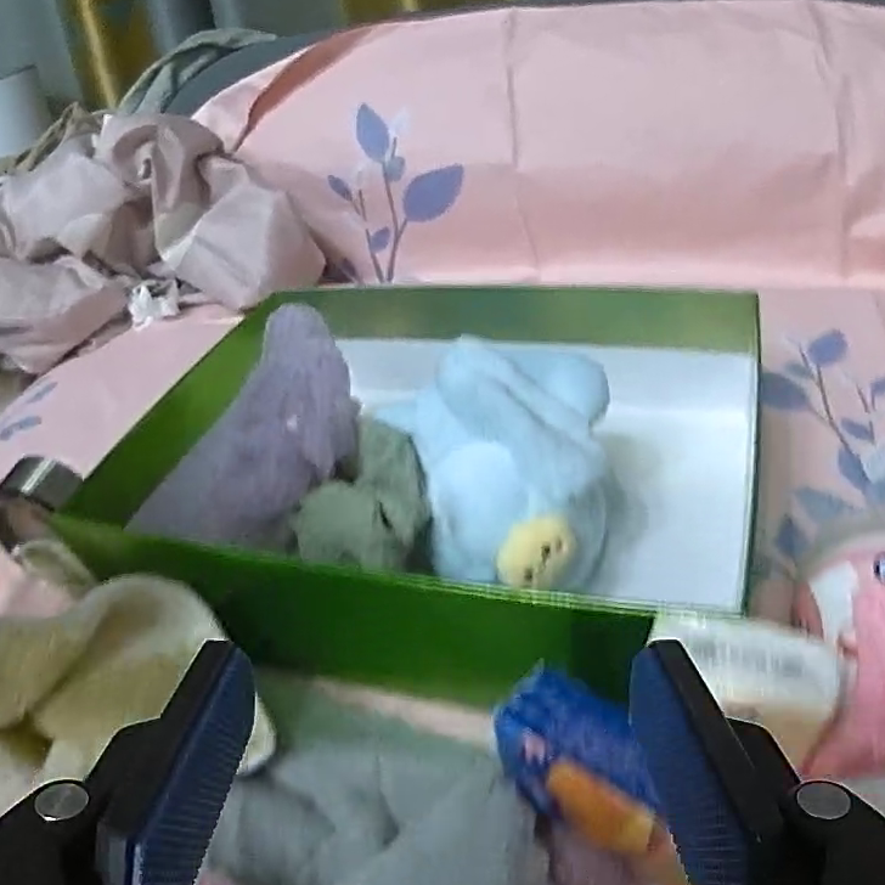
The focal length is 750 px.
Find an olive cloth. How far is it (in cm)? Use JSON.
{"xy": [362, 522], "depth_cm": 26.4}
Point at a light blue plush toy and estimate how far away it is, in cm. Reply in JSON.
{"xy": [514, 455], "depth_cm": 26.3}
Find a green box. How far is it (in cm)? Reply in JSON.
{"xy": [332, 588], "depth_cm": 23.2}
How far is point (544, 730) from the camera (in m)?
0.183
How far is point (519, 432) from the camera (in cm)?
26.4
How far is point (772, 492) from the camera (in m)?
0.315
